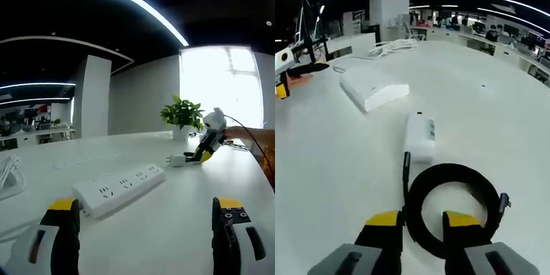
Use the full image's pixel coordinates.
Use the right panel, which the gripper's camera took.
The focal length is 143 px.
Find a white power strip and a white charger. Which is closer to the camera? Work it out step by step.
White power strip: at (374, 87), depth ≈ 22.8 cm
White charger: at (420, 136), depth ≈ 14.5 cm
Depths: 14.5 < 22.8
Closer to the camera: white charger
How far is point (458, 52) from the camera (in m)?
0.58
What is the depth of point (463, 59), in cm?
48.3
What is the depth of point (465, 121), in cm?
22.5
